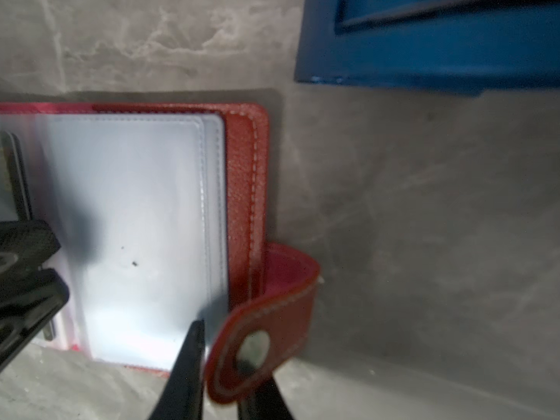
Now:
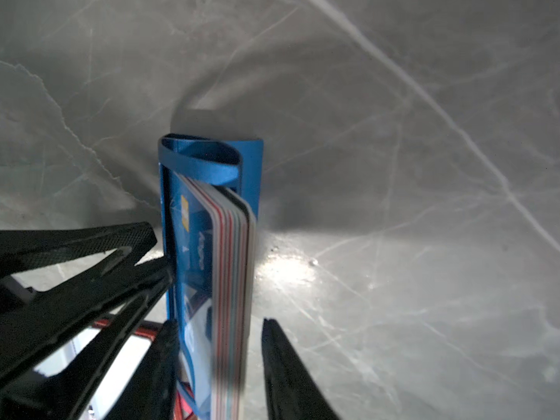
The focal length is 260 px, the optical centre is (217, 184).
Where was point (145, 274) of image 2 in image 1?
moved
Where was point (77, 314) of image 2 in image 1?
moved
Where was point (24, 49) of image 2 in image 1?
out of view
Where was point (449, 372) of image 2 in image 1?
out of view
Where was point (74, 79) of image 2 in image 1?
out of view
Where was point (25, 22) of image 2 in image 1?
out of view
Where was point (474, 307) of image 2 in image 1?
out of view
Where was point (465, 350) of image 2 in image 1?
out of view
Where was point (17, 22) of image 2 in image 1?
out of view
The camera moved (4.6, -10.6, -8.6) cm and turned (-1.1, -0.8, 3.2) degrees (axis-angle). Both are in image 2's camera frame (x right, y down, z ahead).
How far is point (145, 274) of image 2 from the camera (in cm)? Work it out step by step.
Same point in image 1: it moved, so can't triangulate
Depth ≈ 10.7 cm
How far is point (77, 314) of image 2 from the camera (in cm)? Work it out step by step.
Same point in image 1: it moved, so can't triangulate
Depth ≈ 8.9 cm
